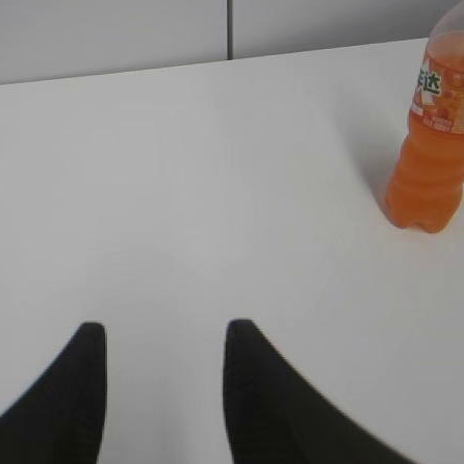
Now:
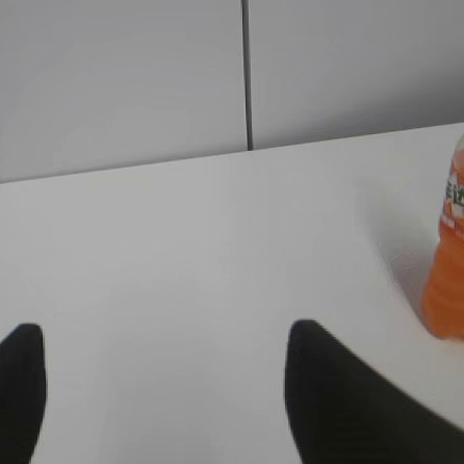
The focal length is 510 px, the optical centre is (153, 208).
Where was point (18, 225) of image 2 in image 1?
out of view
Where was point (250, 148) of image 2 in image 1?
[230, 57]
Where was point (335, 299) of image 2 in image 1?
[304, 195]
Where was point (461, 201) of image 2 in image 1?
[431, 87]
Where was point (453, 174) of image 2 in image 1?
[425, 61]
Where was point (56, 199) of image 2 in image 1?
[31, 104]
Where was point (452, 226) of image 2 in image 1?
[420, 113]
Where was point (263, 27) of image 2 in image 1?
out of view
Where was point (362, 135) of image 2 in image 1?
[341, 48]
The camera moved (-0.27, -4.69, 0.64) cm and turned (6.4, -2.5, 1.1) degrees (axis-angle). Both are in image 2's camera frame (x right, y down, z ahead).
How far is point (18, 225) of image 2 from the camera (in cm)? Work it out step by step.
Match in image 1: out of view, so can't triangulate
Depth by eye ≈ 68.0 cm
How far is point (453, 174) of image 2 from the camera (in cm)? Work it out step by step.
Match in image 1: (425, 61)
Lens distortion: small
With the camera's turn undone = (425, 61) rotated by (-6.4, 2.5, -1.1) degrees = (444, 113)
Shift in y = 113 - 174 = -61 px
Pixels from centre = 113 - 208 = -95 px
Depth = (focal length · move down - pixels from centre · move ahead) / shift = (510 · (-4.69) - (-95) · 0.64) / (-61) = (-2391.9 - (-60.8)) / (-61) = -2331.1 / (-61) = 38.2 cm
